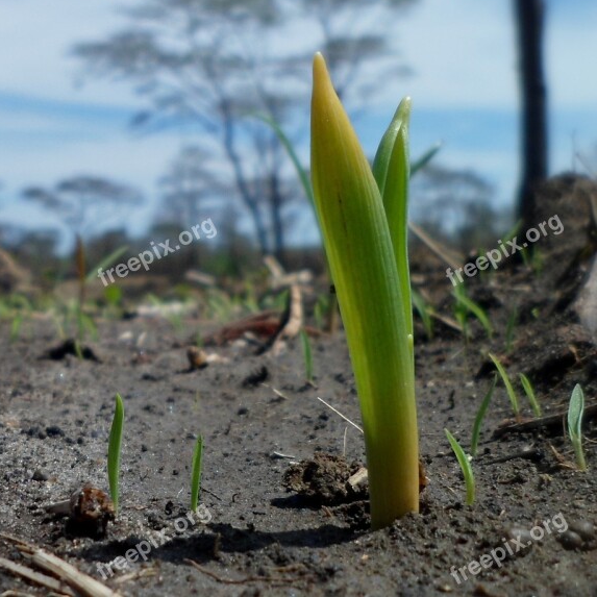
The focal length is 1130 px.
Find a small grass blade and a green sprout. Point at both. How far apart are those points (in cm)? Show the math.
Small grass blade: pixel (116, 452), depth ≈ 27.4 cm
Green sprout: pixel (369, 283), depth ≈ 25.5 cm
Difference across the image ≈ 7.1 cm
Depth difference = 27.4 − 25.5 = 1.9 cm
Total distance = √(difference across the image² + depth difference²) = √(7.1² + 1.9²) = 7.3 cm
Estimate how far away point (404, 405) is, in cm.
26.2
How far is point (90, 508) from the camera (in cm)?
27.3
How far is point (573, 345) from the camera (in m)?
0.351
